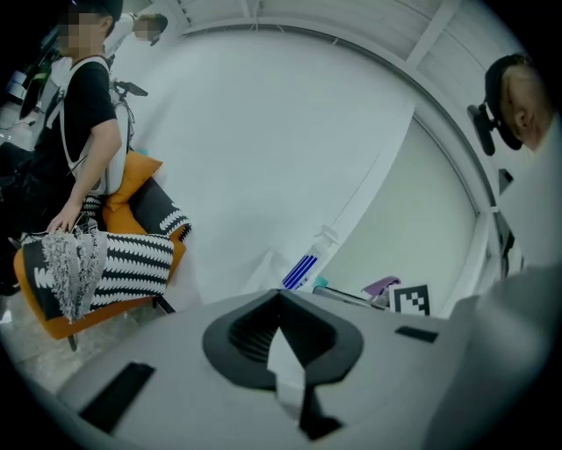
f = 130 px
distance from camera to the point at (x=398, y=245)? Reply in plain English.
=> Maybe 0.716 m.
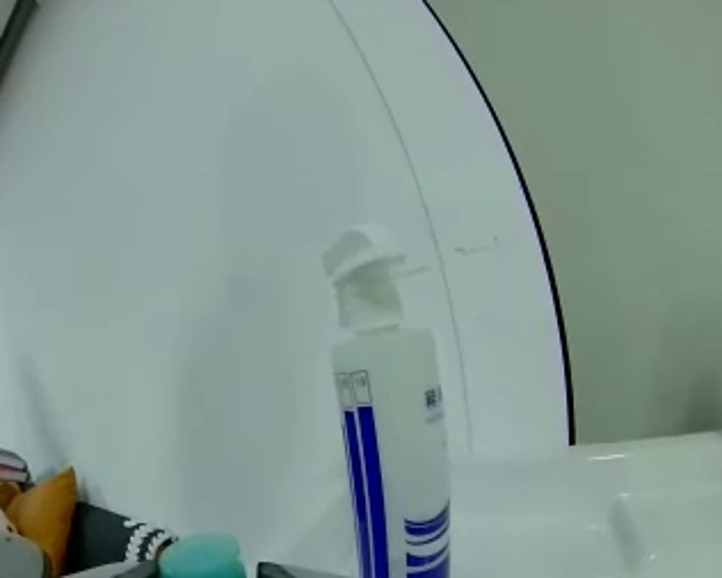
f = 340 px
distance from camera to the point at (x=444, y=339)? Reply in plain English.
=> Maybe 0.369 m.
